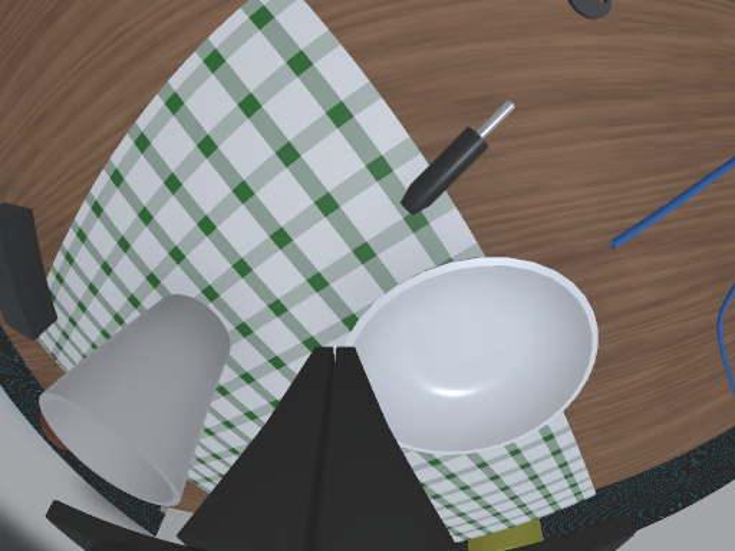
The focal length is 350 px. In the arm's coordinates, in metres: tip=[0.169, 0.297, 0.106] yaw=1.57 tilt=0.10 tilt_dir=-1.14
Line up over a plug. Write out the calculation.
Plug: pixel (451, 162)
Spot straight below the gripper: (351, 294)
Gap right in the picture ≈ 0.037 m
Gap up in the picture ≈ 0.060 m
Picture right, in the arm's axes = (cos(yaw), sin(yaw)) = (cos(1.57), sin(1.57)) = (0.001, 1.000)
Picture up, in the arm's axes = (-sin(yaw), cos(yaw)) = (-1.000, 0.001)
Move = gap right × picture right + gap up × picture up = 0.037 × (0.001, 1.000) + 0.060 × (-1.000, 0.001) = (-0.060, 0.037) m
New position = tip + move = (0.169, 0.297) + (-0.060, 0.037) = (0.109, 0.334) m
Length of the move = √((-0.060)² + 0.037²) = 0.070 m
Already lined up (within 0.02 m)? 0.070 ≥ 0.02, so no
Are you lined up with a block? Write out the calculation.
Block: pixel (23, 274)
Spot straight below the gripper: (351, 294)
Gap right in the picture ≈ -0.212 m
Gap up in the picture ≈ 0.014 m
Picture right, in the arm's axes = (cos(yaw), sin(yaw)) = (cos(1.57), sin(1.57)) = (0.001, 1.000)
Picture up, in the arm's axes = (-sin(yaw), cos(yaw)) = (-1.000, 0.001)
Move = gap right × picture right + gap up × picture up = -0.212 × (0.001, 1.000) + 0.014 × (-1.000, 0.001) = (-0.014, -0.212) m
New position = tip + move = (0.169, 0.297) + (-0.014, -0.212) = (0.155, 0.085) m
Length of the move = √((-0.014)² + (-0.212)²) = 0.212 m
Lined up (within 0.02 m)? 0.212 ≥ 0.02, so no
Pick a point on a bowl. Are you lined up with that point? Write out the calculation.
Bowl: pixel (475, 353)
Spot straight below the gripper: (351, 294)
Gap right in the picture ≈ 0.059 m
Gap up in the picture ≈ -0.029 m
Picture right, in the arm's axes = (cos(yaw), sin(yaw)) = (cos(1.57), sin(1.57)) = (0.001, 1.000)
Picture up, in the arm's axes = (-sin(yaw), cos(yaw)) = (-1.000, 0.001)
Move = gap right × picture right + gap up × picture up = 0.059 × (0.001, 1.000) + (-0.029) × (-1.000, 0.001) = (0.029, 0.059) m
New position = tip + move = (0.169, 0.297) + (0.029, 0.059) = (0.198, 0.356) m
Length of the move = √(0.029² + 0.059²) = 0.066 m
Lined up (within 0.02 m)? 0.066 ≥ 0.02, so no
